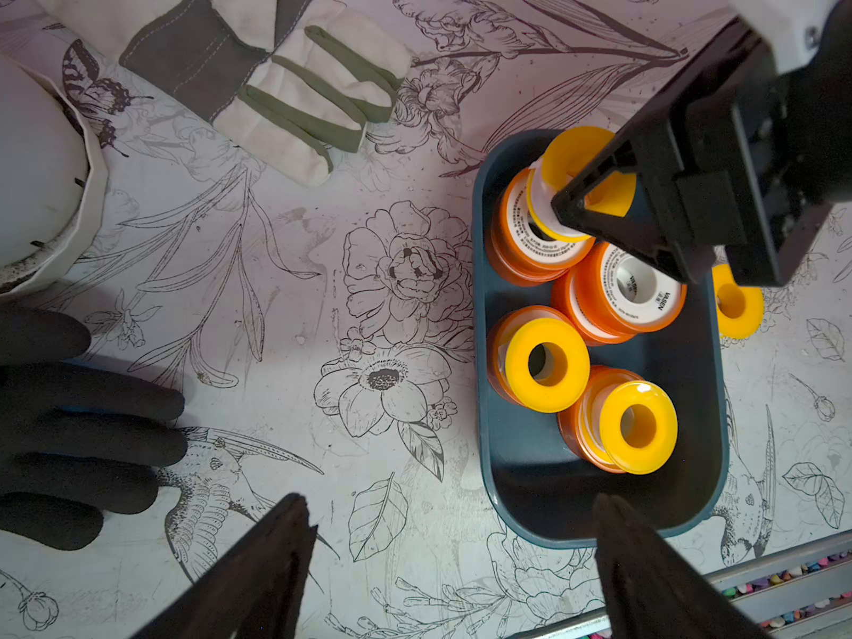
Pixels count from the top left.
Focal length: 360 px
If the robot grabbed at the view's centre and missed the yellow spool at pixel (637, 414), on which side of the yellow spool at pixel (637, 414) did that attempt land, left or right?

left

If I draw an arrow from the gripper to the yellow spool at pixel (637, 414), does it point right or left?

right

